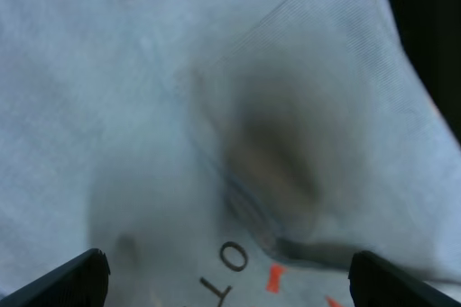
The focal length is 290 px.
* **gripper aim correction toward the cloth at (121,98):** Left: 38 mm / up: 48 mm.
* **forward gap from fingertips along the approach axis to the cloth at (121,98):** 31 mm.
